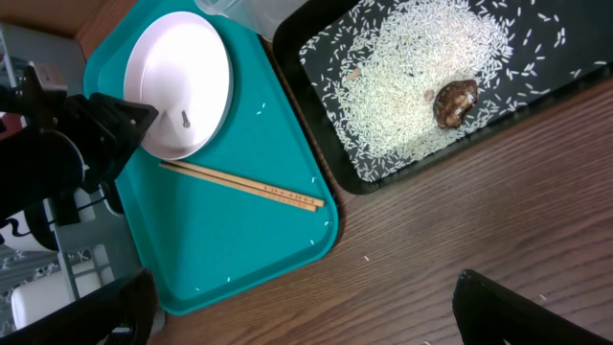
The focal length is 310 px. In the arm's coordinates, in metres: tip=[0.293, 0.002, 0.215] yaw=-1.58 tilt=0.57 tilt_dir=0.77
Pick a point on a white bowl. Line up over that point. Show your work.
White bowl: pixel (177, 80)
Going straight down, the gripper lands at: (400, 201)
Gap right in the image ≈ -0.288 m
Gap up in the image ≈ 0.142 m
Image right, in the arm's axes = (cos(yaw), sin(yaw)) = (cos(-1.58), sin(-1.58)) = (-0.009, -1.000)
Image up, in the arm's axes = (-sin(yaw), cos(yaw)) = (1.000, -0.009)
Move = gap right × image right + gap up × image up = -0.288 × (-0.009, -1.000) + 0.142 × (1.000, -0.009) = (0.145, 0.287) m
Goal = tip + move = (0.293, 0.002) + (0.145, 0.287) = (0.438, 0.289) m
Length of the move = √(0.145² + 0.287²) = 0.322 m
Lined up to begin with (within 0.02 m)? 0.322 ≥ 0.02, so no
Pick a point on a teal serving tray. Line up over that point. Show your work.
Teal serving tray: pixel (222, 239)
Going straight down, the gripper lands at: (400, 201)
Gap right in the image ≈ -0.215 m
Gap up in the image ≈ -0.061 m
Image right, in the arm's axes = (cos(yaw), sin(yaw)) = (cos(-1.58), sin(-1.58)) = (-0.009, -1.000)
Image up, in the arm's axes = (-sin(yaw), cos(yaw)) = (1.000, -0.009)
Move = gap right × image right + gap up × image up = -0.215 × (-0.009, -1.000) + (-0.061) × (1.000, -0.009) = (-0.059, 0.216) m
Goal = tip + move = (0.293, 0.002) + (-0.059, 0.216) = (0.234, 0.218) m
Length of the move = √((-0.059)² + 0.216²) = 0.224 m
Lined up to begin with (within 0.02 m)? 0.224 ≥ 0.02, so no
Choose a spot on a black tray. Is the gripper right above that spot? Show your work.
Black tray: pixel (592, 23)
Going straight down, the gripper lands at: (400, 201)
Gap right in the image ≈ 0.136 m
Gap up in the image ≈ 0.143 m
Image right, in the arm's axes = (cos(yaw), sin(yaw)) = (cos(-1.58), sin(-1.58)) = (-0.009, -1.000)
Image up, in the arm's axes = (-sin(yaw), cos(yaw)) = (1.000, -0.009)
Move = gap right × image right + gap up × image up = 0.136 × (-0.009, -1.000) + 0.143 × (1.000, -0.009) = (0.142, -0.137) m
Goal = tip + move = (0.293, 0.002) + (0.142, -0.137) = (0.435, -0.135) m
Length of the move = √(0.142² + (-0.137)²) = 0.197 m
Lined up (within 0.02 m)? 0.197 ≥ 0.02, so no
